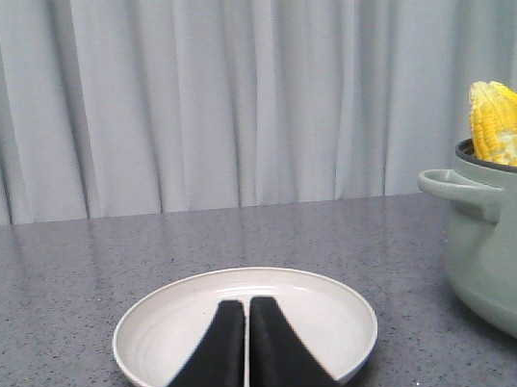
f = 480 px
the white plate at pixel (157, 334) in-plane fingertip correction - Left 0.064 meters / down 0.163 meters
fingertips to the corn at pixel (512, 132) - 0.341 meters
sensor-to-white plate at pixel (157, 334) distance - 0.385 meters
